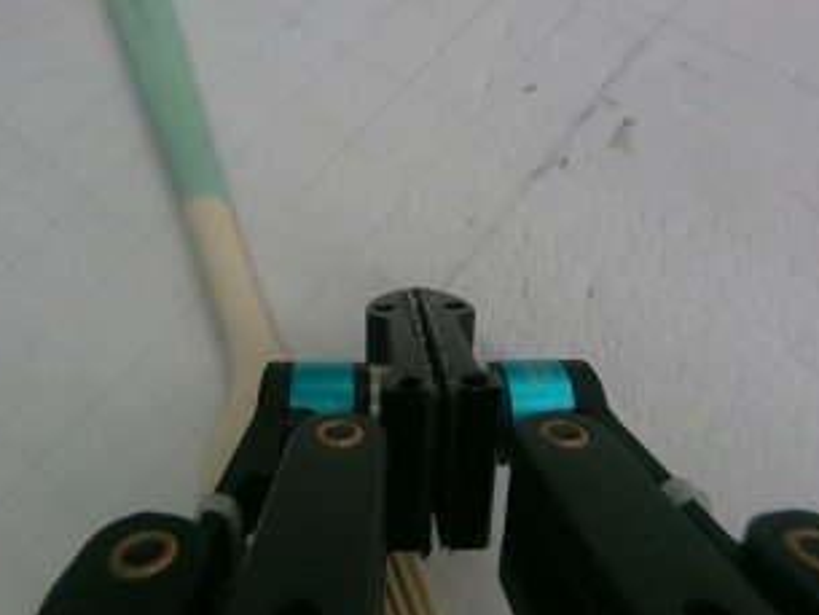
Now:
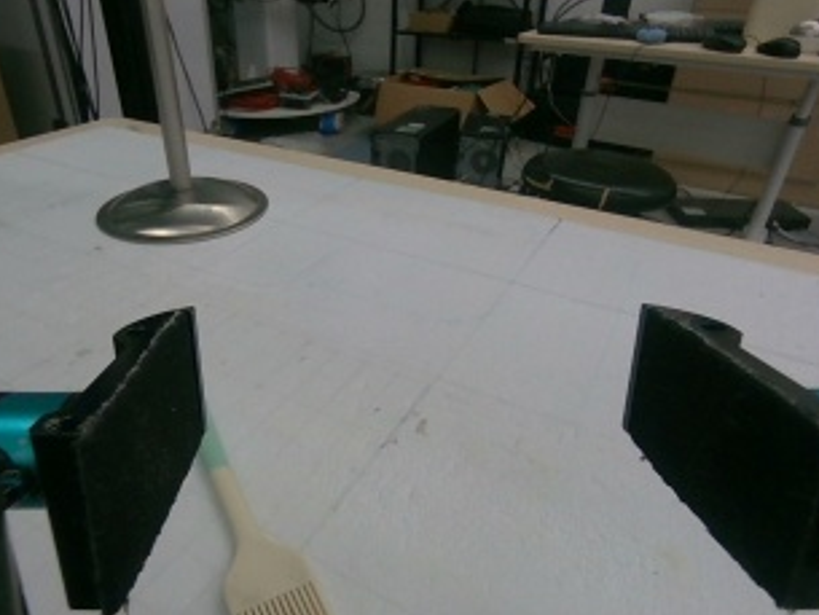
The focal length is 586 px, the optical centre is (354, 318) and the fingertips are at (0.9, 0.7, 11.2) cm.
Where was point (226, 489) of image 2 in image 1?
[213, 243]
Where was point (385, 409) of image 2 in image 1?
[547, 88]
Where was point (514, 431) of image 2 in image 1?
out of view
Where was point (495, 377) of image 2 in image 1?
[790, 30]
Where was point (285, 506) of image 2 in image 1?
[330, 296]
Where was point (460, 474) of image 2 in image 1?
[702, 253]
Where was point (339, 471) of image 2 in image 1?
[445, 223]
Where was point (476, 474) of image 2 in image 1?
[737, 255]
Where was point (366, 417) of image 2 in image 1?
[506, 104]
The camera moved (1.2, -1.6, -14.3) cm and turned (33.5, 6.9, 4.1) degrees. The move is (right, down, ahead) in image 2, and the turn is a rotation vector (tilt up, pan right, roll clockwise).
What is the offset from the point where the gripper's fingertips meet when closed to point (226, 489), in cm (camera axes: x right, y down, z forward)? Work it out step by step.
Match in image 1: (213, 243)
Lens distortion: small
Corrected for the turn = (213, 243) rotated by (-33.5, -6.9, -4.1) degrees = (121, 627)
Disparity in y = 627 - 489 = 138 px
Pixels from centre = 627 - 318 = 309 px
Depth = (focal length * move down - pixels from centre * move ahead) / disparity = (586 * (-1.6) - 309 * (-14.3)) / 138 = (-937.6 - (-4418.7)) / 138 = 3481.1 / 138 = 25.2 cm
Right of the camera = (x - centre x) * depth / focal length = (226 - 354) * 25.2 / 586 = -5.5 cm
Down from the camera = (y - centre y) * depth / focal length = (489 - 318) * 25.2 / 586 = 7.4 cm
From the fingertips = (right, down, depth) - fingertips = (-5.5, 7.4, 25.2) - (0.9, 0.7, 11.2) = (-6.4, 6.7, 14.0) cm
Between the fingers? no
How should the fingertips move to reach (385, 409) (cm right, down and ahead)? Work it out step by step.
Match in image 1: (547, 88)
Lens distortion: small
Corrected for the turn = (547, 88) rotated by (-33.5, -6.9, -4.1) degrees = (458, 435)
Disparity in x = 458 - 385 = 73 px
Pixels from centre = 458 - 354 = 104 px
Depth = (focal length * move right - pixels from centre * move ahead) / disparity = (586 * 1.2 - 104 * (-14.3)) / 73 = (703.2 - (-1487.2)) / 73 = 2190.4 / 73 = 30.0 cm
Right of the camera = (x - centre x) * depth / focal length = (385 - 354) * 30.0 / 586 = 1.6 cm
Down from the camera = (y - centre y) * depth / focal length = (409 - 318) * 30.0 / 586 = 4.7 cm
From the fingertips = (right, down, depth) - fingertips = (1.6, 4.7, 30.0) - (0.9, 0.7, 11.2) = (0.7, 4.0, 18.8) cm
Between the fingers? no
